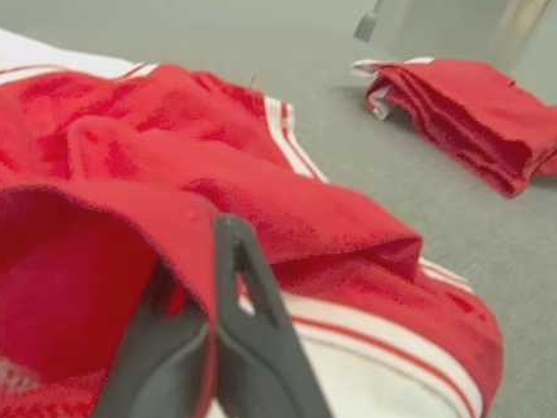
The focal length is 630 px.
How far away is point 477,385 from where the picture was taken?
22.3 centimetres

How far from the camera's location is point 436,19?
241.9 centimetres

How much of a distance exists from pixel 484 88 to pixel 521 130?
1.80 inches

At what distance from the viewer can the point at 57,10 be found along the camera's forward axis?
728 mm

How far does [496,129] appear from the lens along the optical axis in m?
0.405

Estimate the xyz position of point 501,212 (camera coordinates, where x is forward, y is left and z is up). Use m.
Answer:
(0.395, -0.132, -0.002)

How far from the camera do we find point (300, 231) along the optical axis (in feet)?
0.699

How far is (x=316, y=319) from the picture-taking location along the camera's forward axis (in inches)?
8.26

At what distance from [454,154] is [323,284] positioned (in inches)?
9.38

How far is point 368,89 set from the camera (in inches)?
17.25

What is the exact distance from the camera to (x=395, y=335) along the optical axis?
21.5 centimetres

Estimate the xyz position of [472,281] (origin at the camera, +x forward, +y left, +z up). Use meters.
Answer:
(0.322, -0.094, -0.036)

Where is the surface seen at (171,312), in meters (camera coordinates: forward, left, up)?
(0.087, 0.015, -0.015)

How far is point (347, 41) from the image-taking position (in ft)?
1.856
